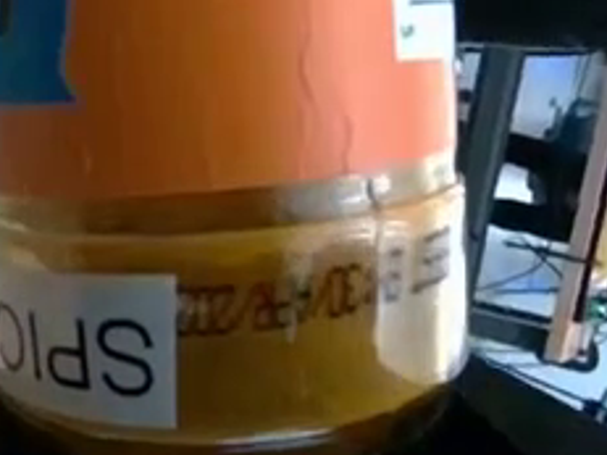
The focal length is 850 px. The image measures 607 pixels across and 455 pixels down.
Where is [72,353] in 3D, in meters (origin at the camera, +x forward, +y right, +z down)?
(0.070, -0.020, 0.011)

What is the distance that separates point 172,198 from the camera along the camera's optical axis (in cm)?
6.6

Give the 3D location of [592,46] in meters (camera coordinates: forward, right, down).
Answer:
(1.405, 0.430, -0.278)

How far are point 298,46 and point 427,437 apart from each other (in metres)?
0.04

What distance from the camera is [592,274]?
95.31 inches

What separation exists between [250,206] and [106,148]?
0.01 m

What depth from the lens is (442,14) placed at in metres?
0.08

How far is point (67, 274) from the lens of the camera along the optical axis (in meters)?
0.07

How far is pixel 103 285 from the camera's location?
0.07 metres

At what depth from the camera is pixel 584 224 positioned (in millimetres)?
2372

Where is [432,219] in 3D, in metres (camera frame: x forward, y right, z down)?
(0.077, 0.011, -0.001)

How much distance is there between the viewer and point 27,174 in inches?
2.69

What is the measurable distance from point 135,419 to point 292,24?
0.112 feet

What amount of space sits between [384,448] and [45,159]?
0.04 m

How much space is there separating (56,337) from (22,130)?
1.8 cm

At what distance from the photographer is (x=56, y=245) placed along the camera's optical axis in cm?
6.8

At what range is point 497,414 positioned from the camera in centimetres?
8.4
